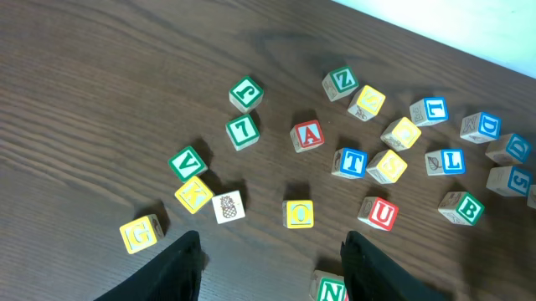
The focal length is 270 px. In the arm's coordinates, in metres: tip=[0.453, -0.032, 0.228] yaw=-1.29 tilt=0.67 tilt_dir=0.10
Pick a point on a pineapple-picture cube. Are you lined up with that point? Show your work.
Pineapple-picture cube: pixel (228, 204)
Going straight down, the gripper lands at: (240, 218)
Error right in the picture ≈ -0.014 m
Error up in the picture ≈ 0.014 m
Picture right, in the arm's axes = (cos(yaw), sin(yaw)) = (cos(-1.29), sin(-1.29)) = (0.277, -0.961)
Picture up, in the arm's axes = (-sin(yaw), cos(yaw)) = (0.961, 0.277)
Move = error right × picture right + error up × picture up = -0.014 × (0.277, -0.961) + 0.014 × (0.961, 0.277) = (0.010, 0.017) m
Target = tip + move = (0.453, -0.032) + (0.010, 0.017) = (0.463, -0.015) m
Length of the move = √(0.010² + 0.017²) = 0.01972 m
Lined up (within 0.02 m)? 0.01972 < 0.02, so yes
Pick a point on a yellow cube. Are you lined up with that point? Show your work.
Yellow cube: pixel (400, 135)
Going straight down, the gripper lands at: (240, 218)
Error right in the picture ≈ 0.191 m
Error up in the picture ≈ 0.100 m
Picture right, in the arm's axes = (cos(yaw), sin(yaw)) = (cos(-1.29), sin(-1.29)) = (0.277, -0.961)
Picture up, in the arm's axes = (-sin(yaw), cos(yaw)) = (0.961, 0.277)
Move = error right × picture right + error up × picture up = 0.191 × (0.277, -0.961) + 0.100 × (0.961, 0.277) = (0.149, -0.156) m
Target = tip + move = (0.453, -0.032) + (0.149, -0.156) = (0.602, -0.188) m
Length of the move = √(0.149² + (-0.156)²) = 0.216 m
Lined up (within 0.02 m)? 0.216 ≥ 0.02, so no
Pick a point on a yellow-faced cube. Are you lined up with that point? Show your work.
Yellow-faced cube: pixel (194, 195)
Going straight down, the gripper lands at: (240, 218)
Error right in the picture ≈ -0.051 m
Error up in the picture ≈ 0.023 m
Picture right, in the arm's axes = (cos(yaw), sin(yaw)) = (cos(-1.29), sin(-1.29)) = (0.277, -0.961)
Picture up, in the arm's axes = (-sin(yaw), cos(yaw)) = (0.961, 0.277)
Move = error right × picture right + error up × picture up = -0.051 × (0.277, -0.961) + 0.023 × (0.961, 0.277) = (0.008, 0.055) m
Target = tip + move = (0.453, -0.032) + (0.008, 0.055) = (0.461, 0.023) m
Length of the move = √(0.008² + 0.055²) = 0.056 m
Lined up (within 0.02 m)? 0.056 ≥ 0.02, so no
